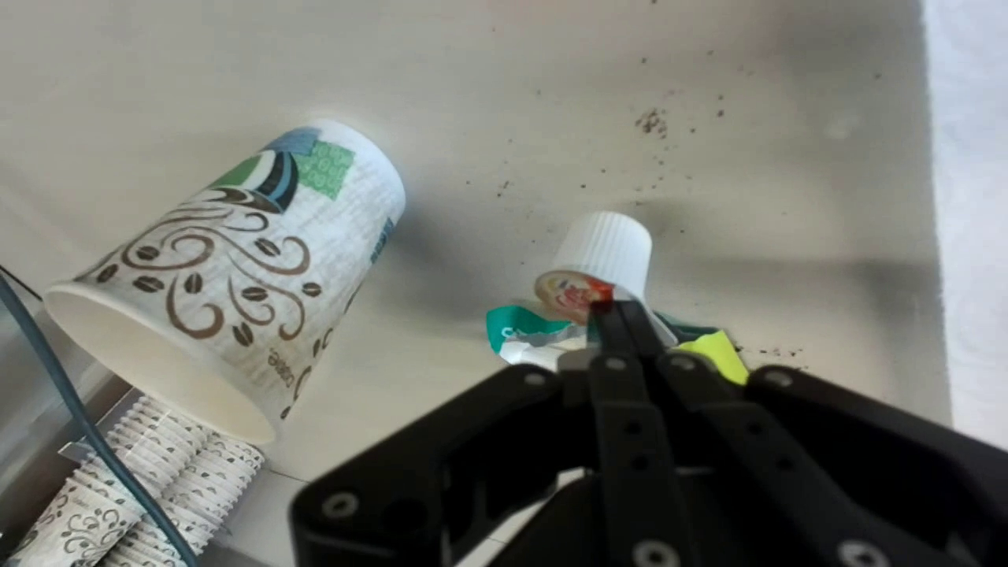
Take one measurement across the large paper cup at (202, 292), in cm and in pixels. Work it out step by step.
Real size ≈ 11.9 cm
Endpoints: (144, 390), (303, 127)
Apparent size = √((303 - 144)² + (390 - 127)²) = 307 px
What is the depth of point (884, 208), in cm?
17.4
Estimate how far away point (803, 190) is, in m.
0.180
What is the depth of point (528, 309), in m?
0.284
